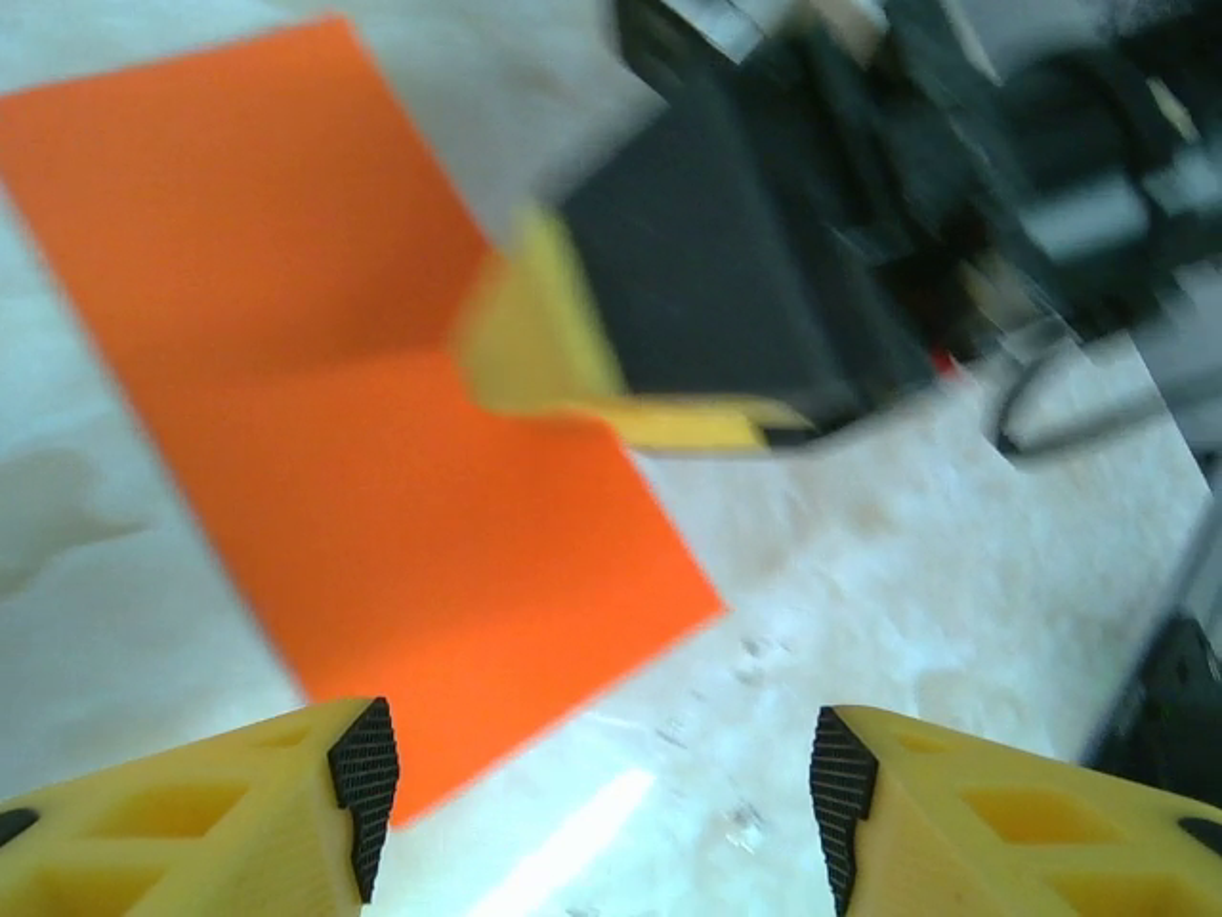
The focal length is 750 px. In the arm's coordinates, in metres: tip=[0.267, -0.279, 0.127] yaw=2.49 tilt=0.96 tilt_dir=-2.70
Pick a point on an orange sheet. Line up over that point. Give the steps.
Orange sheet: pixel (264, 249)
Spot straight below the gripper: (349, 739)
Error right in the picture ≈ -0.039 m
Error up in the picture ≈ 0.126 m
Picture right, in the arm's axes = (cos(yaw), sin(yaw)) = (cos(2.49), sin(2.49)) = (-0.795, 0.606)
Picture up, in the arm's axes = (-sin(yaw), cos(yaw)) = (-0.606, -0.795)
Move = error right × picture right + error up × picture up = -0.039 × (-0.795, 0.606) + 0.126 × (-0.606, -0.795) = (-0.045, -0.124) m
Target = tip + move = (0.267, -0.279) + (-0.045, -0.124) = (0.222, -0.403) m
Length of the move = √((-0.045)² + (-0.124)²) = 0.132 m
Lined up to begin with (within 0.02 m)? 0.132 ≥ 0.02, so no
